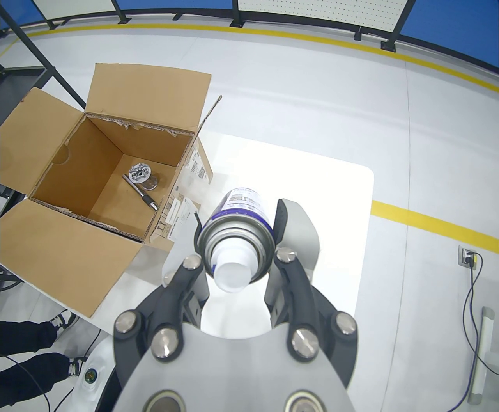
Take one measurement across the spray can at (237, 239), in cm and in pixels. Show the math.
Real span ≈ 3.8 cm
Edges: (201, 253), (270, 227)
Apparent span = √((270 − 201)² + (253 − 227)²) = 74 px
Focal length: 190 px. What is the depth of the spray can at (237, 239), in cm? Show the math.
Distance from the camera = focal length × real span / apparent span = 190 × 3.8 / 74 = 9.8 cm
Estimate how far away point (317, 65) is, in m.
1.574
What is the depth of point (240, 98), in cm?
147.0
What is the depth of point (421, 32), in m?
1.376
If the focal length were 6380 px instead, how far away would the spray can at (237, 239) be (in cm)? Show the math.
Distance from the camera = focal length × real span / apparent span = 6380 × 3.8 / 74 = 327.6 cm
